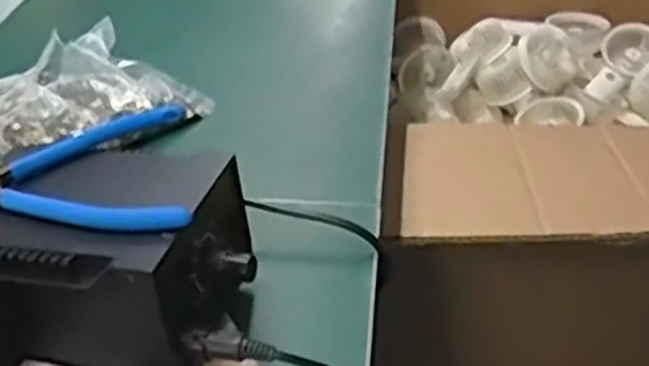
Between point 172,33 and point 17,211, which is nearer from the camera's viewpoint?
point 17,211

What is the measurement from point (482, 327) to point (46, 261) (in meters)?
0.684

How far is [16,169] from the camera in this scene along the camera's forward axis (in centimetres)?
47.4

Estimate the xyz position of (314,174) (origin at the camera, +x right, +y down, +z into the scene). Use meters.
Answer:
(-0.014, -0.012, 1.172)

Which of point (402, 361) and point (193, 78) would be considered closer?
point (402, 361)

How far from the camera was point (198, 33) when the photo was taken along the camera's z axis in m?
1.219

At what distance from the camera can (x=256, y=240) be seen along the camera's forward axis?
21.92 inches

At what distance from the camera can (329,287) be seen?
0.560 m

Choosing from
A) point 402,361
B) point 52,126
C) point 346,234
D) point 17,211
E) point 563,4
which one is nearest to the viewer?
point 17,211

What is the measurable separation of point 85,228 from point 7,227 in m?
0.044

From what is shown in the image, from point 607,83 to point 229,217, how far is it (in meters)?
0.904

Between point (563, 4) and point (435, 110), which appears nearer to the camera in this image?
point (435, 110)

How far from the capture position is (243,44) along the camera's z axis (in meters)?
1.183

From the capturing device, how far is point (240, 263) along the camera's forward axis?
1.481ft

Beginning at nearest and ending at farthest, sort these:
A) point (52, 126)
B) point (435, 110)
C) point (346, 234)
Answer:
point (346, 234), point (52, 126), point (435, 110)

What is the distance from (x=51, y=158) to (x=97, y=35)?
26.1cm

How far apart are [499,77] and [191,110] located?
654mm

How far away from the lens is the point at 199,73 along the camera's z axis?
48.34 inches

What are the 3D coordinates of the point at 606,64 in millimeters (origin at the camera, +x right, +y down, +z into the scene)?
(420, -176, 1258)

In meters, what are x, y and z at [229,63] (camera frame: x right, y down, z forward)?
(-0.133, -0.168, 1.198)

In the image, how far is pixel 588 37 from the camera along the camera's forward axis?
1255 mm

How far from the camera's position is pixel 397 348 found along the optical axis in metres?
1.043

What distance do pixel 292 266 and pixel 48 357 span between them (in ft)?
0.560
